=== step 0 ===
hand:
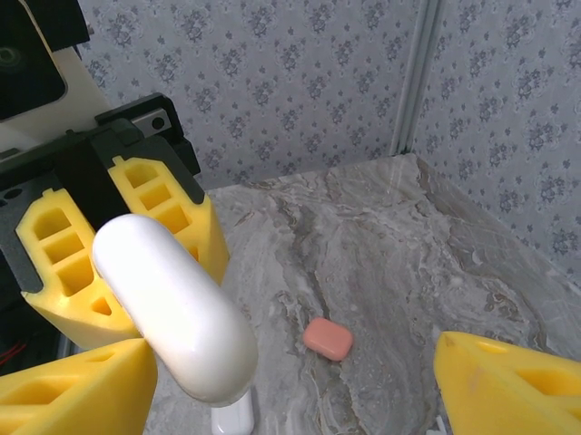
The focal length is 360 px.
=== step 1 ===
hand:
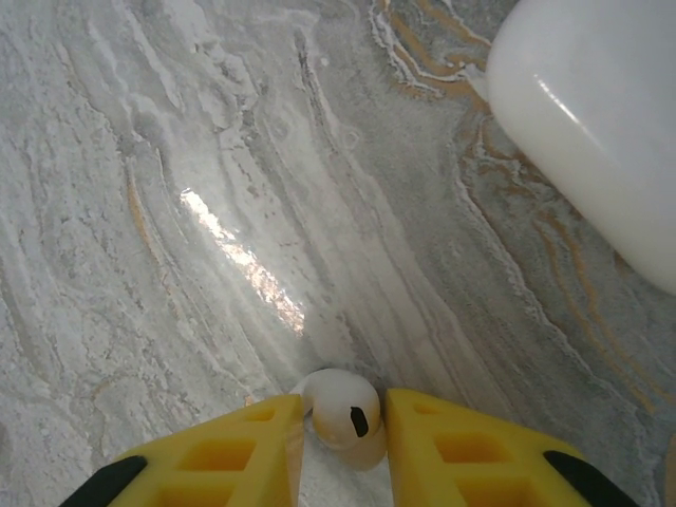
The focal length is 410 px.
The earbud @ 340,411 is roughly 0.6 in across.
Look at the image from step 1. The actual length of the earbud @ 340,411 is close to 1.0 in.
